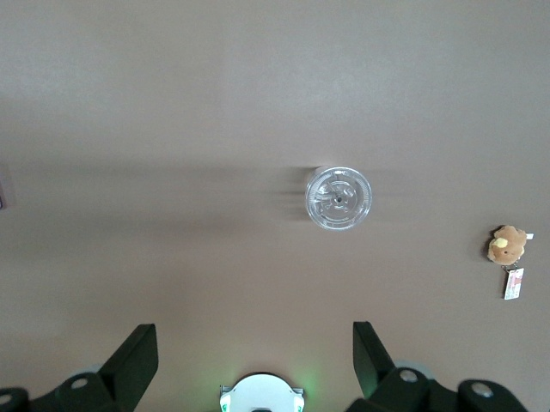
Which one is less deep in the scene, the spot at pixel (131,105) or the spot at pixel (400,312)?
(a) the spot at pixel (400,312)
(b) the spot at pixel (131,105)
b
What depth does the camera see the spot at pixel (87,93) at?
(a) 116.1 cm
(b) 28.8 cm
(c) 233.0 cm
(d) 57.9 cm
d
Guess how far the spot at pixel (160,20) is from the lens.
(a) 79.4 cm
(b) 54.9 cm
b
